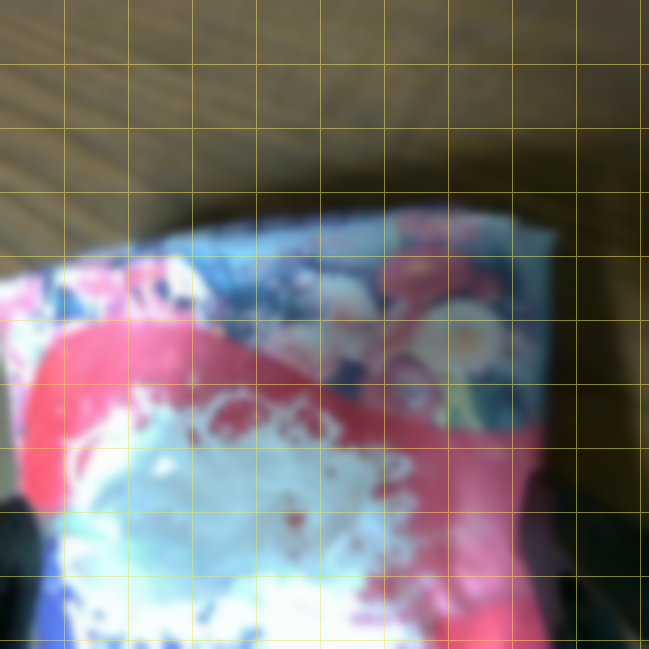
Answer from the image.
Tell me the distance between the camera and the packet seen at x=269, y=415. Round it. 11 cm
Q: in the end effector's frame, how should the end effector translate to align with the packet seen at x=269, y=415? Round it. 0 cm to the right, then 1 cm up
